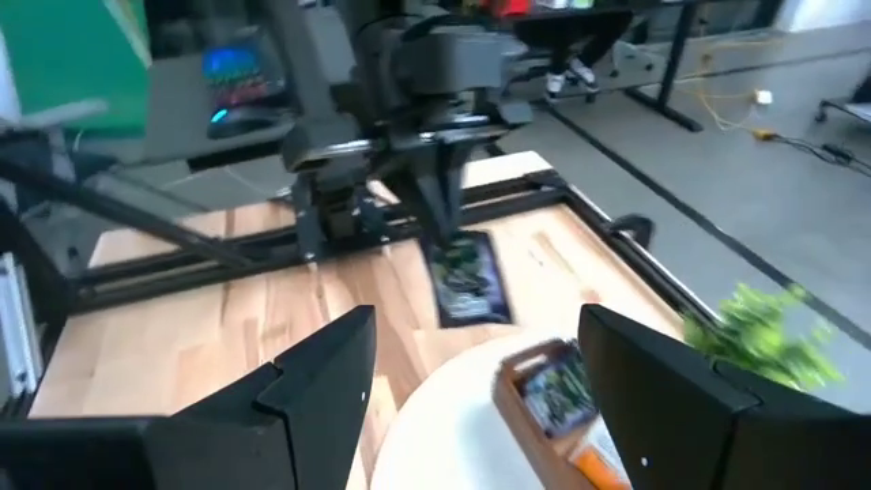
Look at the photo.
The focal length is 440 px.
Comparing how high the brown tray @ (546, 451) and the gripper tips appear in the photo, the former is lower.
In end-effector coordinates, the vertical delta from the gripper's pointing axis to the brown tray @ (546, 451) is 235 mm down.
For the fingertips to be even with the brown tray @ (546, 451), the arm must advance 190 mm.
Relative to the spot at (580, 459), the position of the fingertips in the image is higher.
